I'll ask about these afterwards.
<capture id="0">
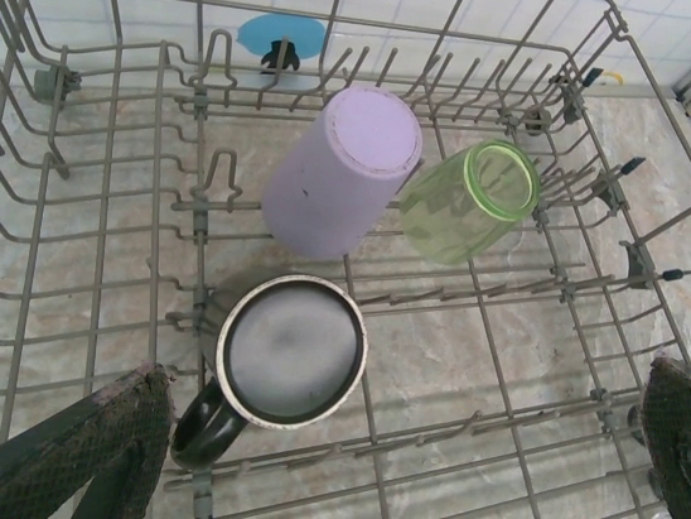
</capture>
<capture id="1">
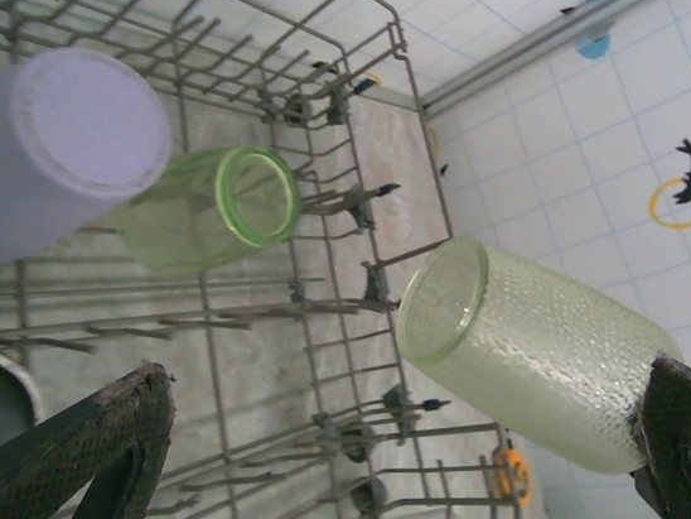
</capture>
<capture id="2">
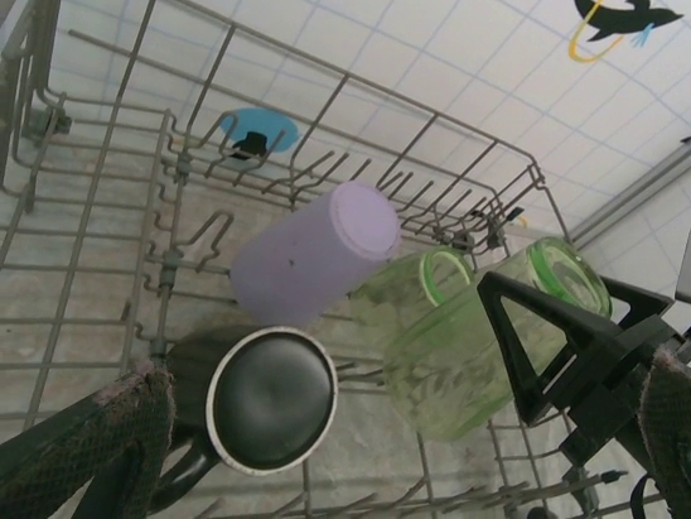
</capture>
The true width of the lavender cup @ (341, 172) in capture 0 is 67 millimetres.
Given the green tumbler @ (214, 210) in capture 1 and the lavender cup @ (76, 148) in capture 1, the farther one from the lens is the green tumbler.
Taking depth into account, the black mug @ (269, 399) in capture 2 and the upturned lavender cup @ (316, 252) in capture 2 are 99 millimetres apart.
